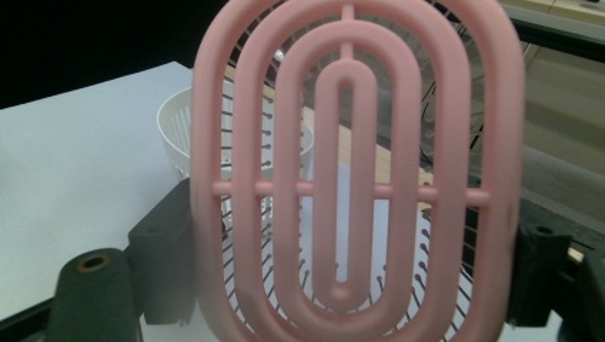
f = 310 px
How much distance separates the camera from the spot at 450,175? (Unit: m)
It's roughly 0.065 meters from the lens.
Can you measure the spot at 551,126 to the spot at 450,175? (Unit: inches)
~57.1 inches
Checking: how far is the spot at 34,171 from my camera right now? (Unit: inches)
Roughly 14.2 inches.
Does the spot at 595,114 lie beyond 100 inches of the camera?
No.
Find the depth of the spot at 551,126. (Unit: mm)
Maybe 1172 millimeters.
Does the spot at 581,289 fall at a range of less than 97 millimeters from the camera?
Yes.
